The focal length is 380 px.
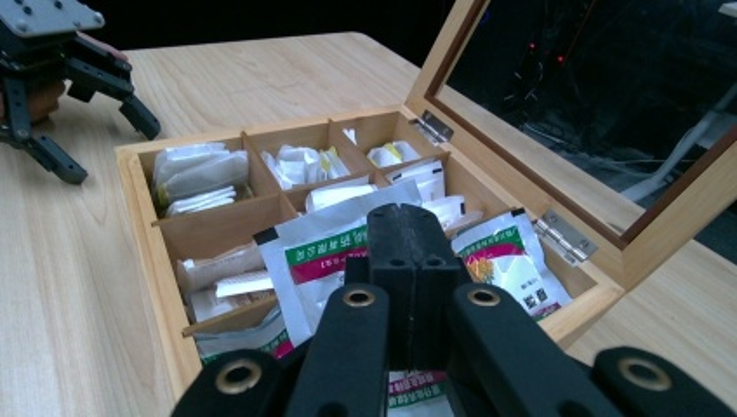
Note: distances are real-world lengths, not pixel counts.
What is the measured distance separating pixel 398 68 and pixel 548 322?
1.611 feet

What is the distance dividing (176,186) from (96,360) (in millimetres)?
109

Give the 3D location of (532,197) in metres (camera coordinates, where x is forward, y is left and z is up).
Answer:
(0.258, -0.113, 0.008)

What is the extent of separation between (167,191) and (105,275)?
7.6 cm

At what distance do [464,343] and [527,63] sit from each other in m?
1.861

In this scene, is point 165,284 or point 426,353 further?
point 165,284

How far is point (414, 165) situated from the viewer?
27.9 centimetres

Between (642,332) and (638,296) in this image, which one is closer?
(642,332)

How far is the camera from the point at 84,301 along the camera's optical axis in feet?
0.778

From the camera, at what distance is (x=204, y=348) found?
0.158 metres

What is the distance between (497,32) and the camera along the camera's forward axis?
5.009 feet

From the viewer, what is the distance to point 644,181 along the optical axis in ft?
5.467

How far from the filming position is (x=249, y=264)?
228mm

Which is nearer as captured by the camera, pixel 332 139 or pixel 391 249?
pixel 391 249

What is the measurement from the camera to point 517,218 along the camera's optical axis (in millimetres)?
248

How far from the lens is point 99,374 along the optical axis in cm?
20.8

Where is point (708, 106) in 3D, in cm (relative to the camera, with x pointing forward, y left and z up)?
(149.9, -136.0, 40.5)
